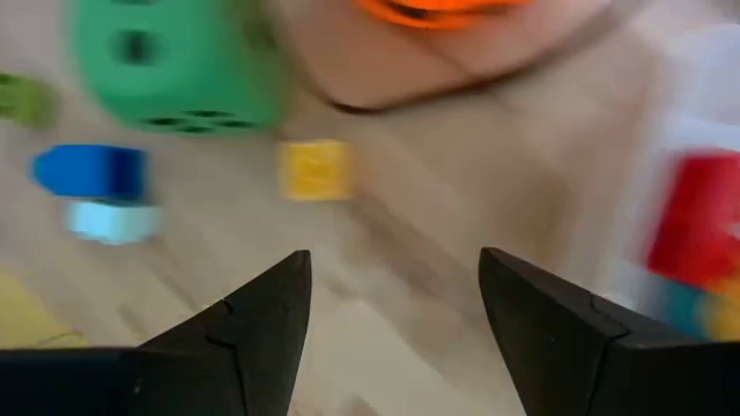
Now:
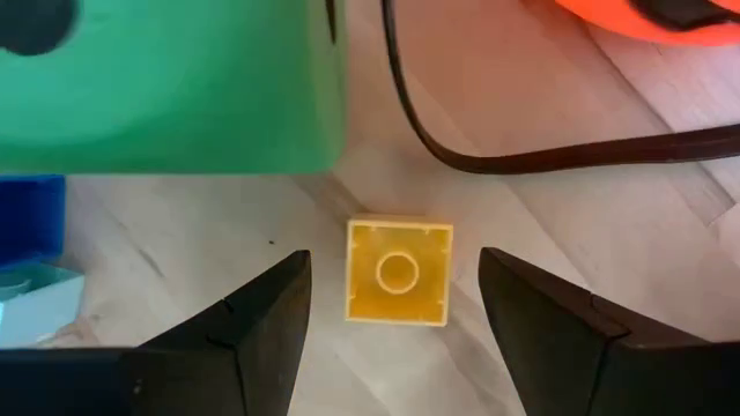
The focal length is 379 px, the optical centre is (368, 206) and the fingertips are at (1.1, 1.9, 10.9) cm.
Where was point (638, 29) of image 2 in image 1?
[413, 22]
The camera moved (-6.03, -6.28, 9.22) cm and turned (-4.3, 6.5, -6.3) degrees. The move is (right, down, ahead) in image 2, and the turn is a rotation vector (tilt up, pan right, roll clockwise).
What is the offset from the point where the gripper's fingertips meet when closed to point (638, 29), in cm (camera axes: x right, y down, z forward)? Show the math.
Match in image 1: (413, 22)
Lens distortion: small
Without the rotation = (413, 22) rotated by (4.3, -6.5, 6.3) degrees = (393, -8)
Shift in x = 393 - 638 = -245 px
Pixels from centre = 393 - 368 = 25 px
Depth = (focal length × move right - pixels from centre × move ahead) / shift = (379 × (-6.03) - 25 × 9.22) / (-245) = (-2285.37 - 230.5) / (-245) = -2515.87 / (-245) = 10.3 cm
Right of the camera ≈ 7.5 cm
Down from the camera ≈ -4.9 cm
Offset = (right, down, depth) - fingertips = (7.5, -4.9, 10.3) - (1.1, 1.9, 10.9) = (6.4, -6.8, -0.6) cm
If I closed now, would that point be between the fingertips? no
